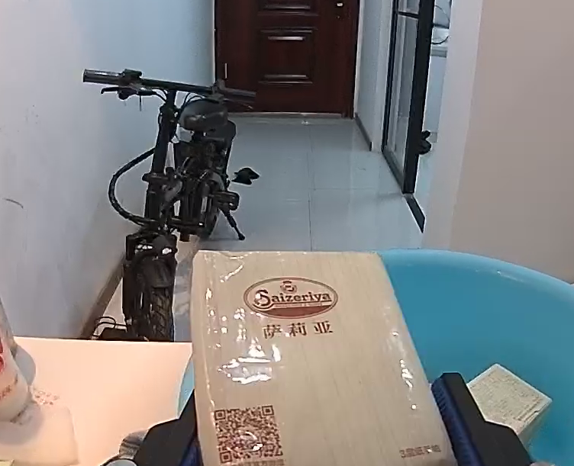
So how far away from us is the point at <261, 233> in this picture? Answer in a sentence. Seen from the camera, the point at <261, 233> lies at a depth of 2.15 m.
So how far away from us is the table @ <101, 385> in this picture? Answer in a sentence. Seen from the camera, the table @ <101, 385> lies at a depth of 0.38 m.
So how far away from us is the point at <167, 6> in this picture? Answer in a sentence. Seen from the camera, the point at <167, 6> lies at a depth of 2.28 m.
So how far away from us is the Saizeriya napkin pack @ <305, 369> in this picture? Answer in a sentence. Seen from the camera, the Saizeriya napkin pack @ <305, 369> lies at a depth of 0.10 m.
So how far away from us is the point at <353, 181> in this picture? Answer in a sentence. Seen from the camera, the point at <353, 181> lies at a depth of 2.71 m.
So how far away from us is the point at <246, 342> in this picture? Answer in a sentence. Seen from the camera, the point at <246, 342> lies at a depth of 0.10 m.
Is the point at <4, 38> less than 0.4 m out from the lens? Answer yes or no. No.
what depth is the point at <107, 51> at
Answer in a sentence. In camera coordinates, the point at <107, 51> has a depth of 1.58 m.
